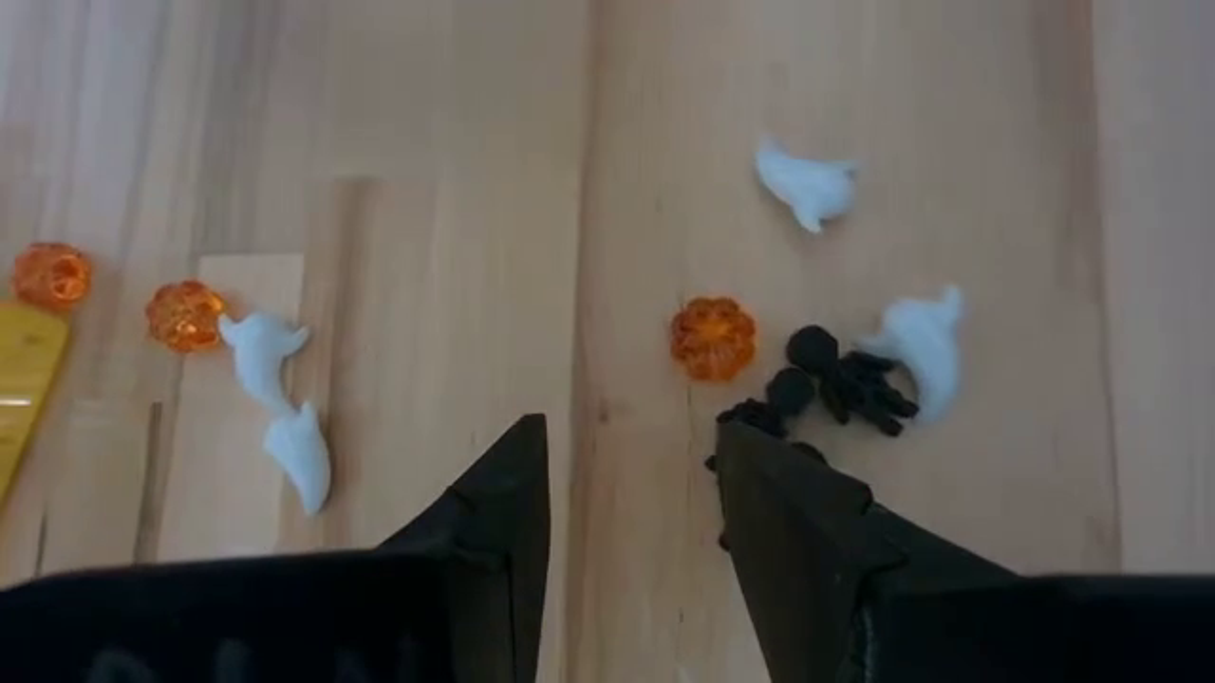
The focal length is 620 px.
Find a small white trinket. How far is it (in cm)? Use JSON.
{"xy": [917, 342], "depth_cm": 15.3}
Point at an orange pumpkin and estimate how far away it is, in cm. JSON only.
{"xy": [710, 325], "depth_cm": 16.4}
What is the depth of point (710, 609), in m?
0.162
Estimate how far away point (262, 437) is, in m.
0.194
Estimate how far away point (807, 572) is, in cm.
7.5
